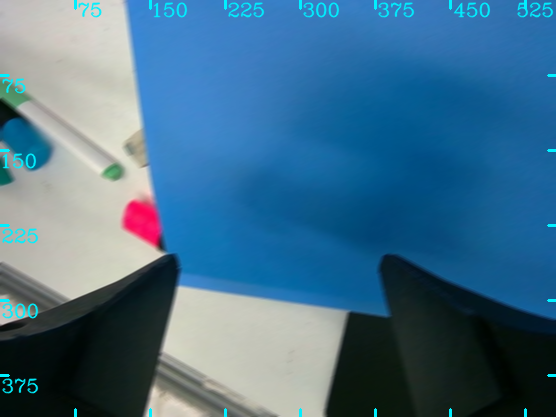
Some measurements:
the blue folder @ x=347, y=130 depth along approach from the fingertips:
0.057 metres
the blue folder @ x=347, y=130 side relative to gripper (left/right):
right
